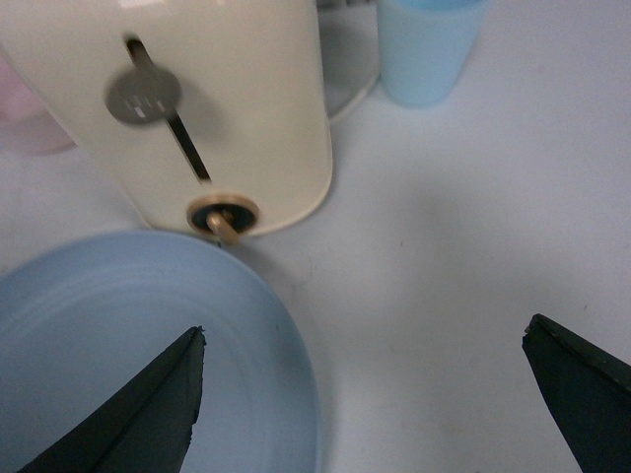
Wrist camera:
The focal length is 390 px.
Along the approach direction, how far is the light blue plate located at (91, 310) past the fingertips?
Roughly 12.0 cm
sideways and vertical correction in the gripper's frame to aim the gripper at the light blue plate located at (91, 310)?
Left by 15.4 cm, down by 9.6 cm
